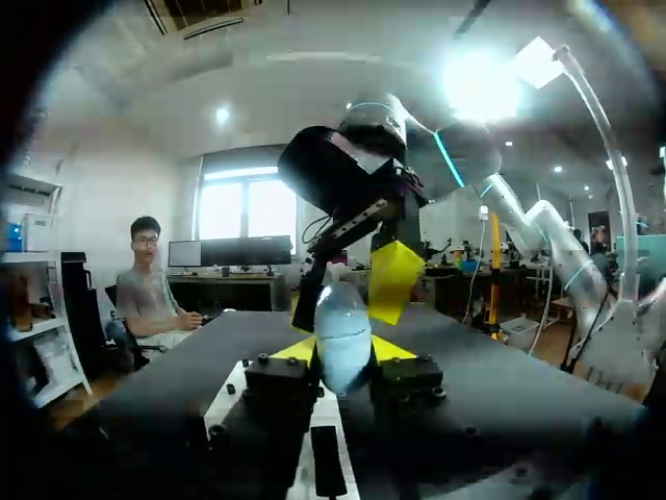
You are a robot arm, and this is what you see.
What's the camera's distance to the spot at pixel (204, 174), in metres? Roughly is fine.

2.6

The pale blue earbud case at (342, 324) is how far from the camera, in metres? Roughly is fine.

0.1

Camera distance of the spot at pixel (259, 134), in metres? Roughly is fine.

2.4

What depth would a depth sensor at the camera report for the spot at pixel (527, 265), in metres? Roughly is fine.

1.6

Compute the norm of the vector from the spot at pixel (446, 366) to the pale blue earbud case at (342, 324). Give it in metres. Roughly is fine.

0.3

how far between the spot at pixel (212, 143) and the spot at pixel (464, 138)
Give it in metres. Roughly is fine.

3.1

